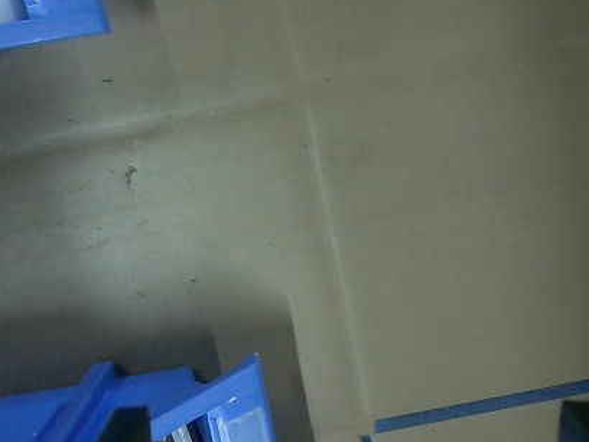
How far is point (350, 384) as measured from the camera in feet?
1.540

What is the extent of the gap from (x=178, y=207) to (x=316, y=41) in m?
0.141

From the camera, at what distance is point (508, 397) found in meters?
0.470

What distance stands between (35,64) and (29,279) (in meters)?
0.143

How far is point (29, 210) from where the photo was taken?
44.3 centimetres

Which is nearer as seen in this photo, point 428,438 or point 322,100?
point 322,100

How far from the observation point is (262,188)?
1.435ft

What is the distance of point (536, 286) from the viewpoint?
1.479ft

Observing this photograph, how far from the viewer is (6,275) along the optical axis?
17.85 inches

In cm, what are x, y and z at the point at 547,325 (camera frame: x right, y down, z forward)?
(17.3, 7.1, 45.8)

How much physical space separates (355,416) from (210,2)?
29.6 centimetres

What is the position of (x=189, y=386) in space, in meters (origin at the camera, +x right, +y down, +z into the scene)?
(-0.067, 0.106, 0.439)

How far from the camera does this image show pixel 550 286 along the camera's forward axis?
45.1cm

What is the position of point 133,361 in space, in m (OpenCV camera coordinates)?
(-0.110, 0.096, 0.467)

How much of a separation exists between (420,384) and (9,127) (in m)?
0.324

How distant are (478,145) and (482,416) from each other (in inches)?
7.53

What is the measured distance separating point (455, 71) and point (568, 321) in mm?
187

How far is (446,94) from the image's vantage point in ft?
1.382

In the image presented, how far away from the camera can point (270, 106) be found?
424mm
